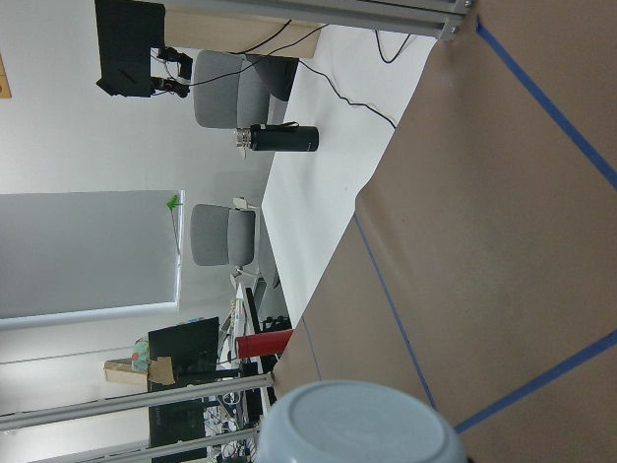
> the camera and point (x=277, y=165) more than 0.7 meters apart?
yes
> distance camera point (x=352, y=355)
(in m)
0.893 meters
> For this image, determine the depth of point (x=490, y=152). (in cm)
51.9 centimeters
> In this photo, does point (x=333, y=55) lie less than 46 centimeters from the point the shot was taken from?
no
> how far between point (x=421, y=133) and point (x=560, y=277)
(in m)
0.281 meters
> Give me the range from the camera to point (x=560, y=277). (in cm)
44.4 centimeters
